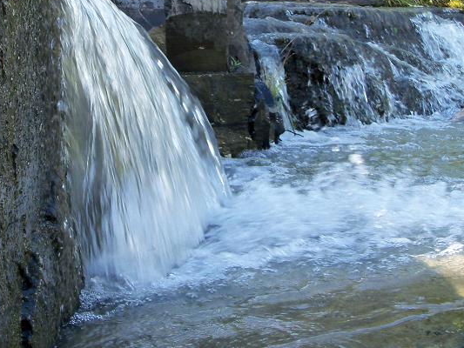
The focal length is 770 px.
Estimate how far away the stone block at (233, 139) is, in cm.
498.0
